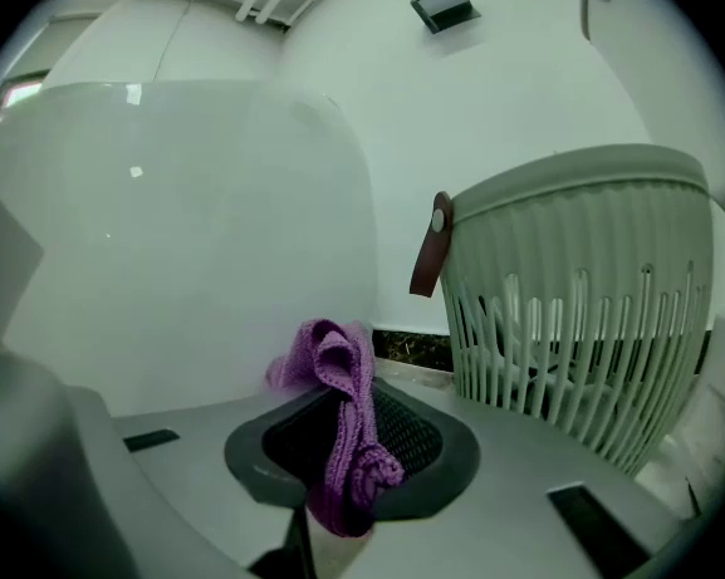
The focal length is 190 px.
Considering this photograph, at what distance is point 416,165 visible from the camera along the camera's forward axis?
44.3 cm

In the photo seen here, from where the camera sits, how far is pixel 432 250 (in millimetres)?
157

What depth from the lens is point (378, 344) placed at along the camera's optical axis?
0.57 m

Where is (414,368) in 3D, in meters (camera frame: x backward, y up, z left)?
(-0.482, -0.212, -0.138)

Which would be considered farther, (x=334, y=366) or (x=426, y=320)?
(x=426, y=320)

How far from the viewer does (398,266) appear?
0.52m

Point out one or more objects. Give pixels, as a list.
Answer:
- purple knitted cloth (344, 427)

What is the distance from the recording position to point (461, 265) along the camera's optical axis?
0.470ft

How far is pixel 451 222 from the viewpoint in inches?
5.37

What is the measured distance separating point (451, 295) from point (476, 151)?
411 mm

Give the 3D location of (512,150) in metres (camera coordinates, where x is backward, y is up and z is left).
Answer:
(-0.292, 0.298, -0.329)

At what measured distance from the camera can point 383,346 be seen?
560 millimetres

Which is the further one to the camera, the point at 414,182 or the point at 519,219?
the point at 414,182

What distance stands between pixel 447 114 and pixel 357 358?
0.59 m

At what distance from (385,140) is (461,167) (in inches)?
10.31

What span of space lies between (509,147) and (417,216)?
0.903 feet

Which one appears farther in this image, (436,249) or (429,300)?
(429,300)

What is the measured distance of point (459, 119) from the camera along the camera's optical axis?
34.5 centimetres
